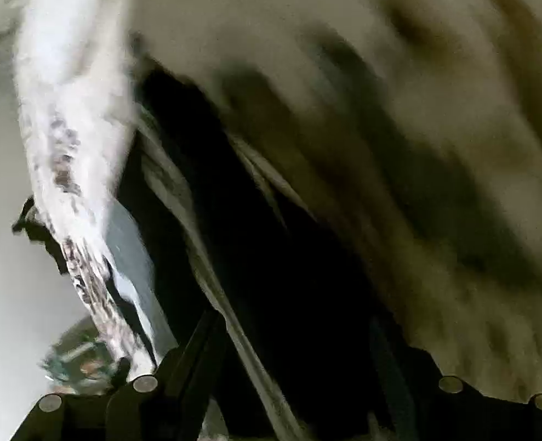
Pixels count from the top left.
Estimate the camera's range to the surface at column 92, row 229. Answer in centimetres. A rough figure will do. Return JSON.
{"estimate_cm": 52}
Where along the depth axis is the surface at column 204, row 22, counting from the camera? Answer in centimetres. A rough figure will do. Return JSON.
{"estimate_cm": 20}
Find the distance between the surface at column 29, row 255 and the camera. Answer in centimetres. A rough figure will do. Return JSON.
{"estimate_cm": 145}
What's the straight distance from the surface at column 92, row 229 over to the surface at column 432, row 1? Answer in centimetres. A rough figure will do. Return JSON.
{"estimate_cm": 56}
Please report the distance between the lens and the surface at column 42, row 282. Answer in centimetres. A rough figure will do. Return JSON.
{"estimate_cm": 147}
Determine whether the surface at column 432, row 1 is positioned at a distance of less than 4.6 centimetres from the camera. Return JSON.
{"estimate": false}
